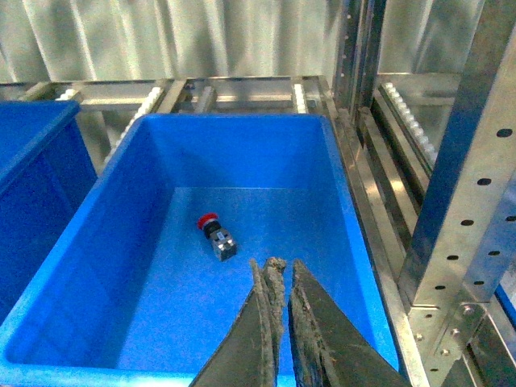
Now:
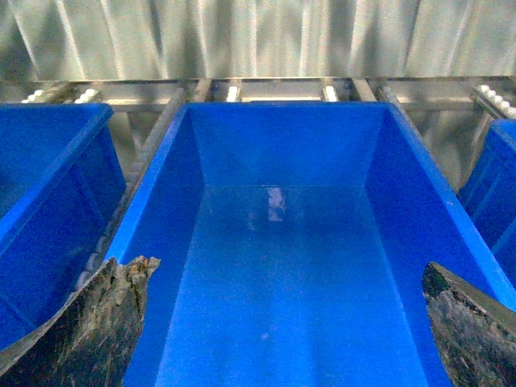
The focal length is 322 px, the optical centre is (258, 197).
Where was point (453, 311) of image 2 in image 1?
on the gripper
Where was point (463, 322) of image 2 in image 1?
on the gripper
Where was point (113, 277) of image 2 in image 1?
on the gripper
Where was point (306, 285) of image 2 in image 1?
hidden
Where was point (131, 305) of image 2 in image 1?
on the gripper
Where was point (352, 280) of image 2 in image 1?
hidden
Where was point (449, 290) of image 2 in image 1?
on the gripper
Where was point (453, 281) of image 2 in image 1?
on the gripper
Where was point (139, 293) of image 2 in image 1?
on the gripper
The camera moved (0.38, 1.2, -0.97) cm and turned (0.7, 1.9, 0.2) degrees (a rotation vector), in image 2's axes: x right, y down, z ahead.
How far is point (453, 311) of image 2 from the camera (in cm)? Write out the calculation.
In image 1: it moves with the camera, so can't triangulate
Depth ≈ 8.4 cm
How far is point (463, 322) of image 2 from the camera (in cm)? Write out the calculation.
In image 1: it moves with the camera, so can't triangulate
Depth ≈ 8.1 cm
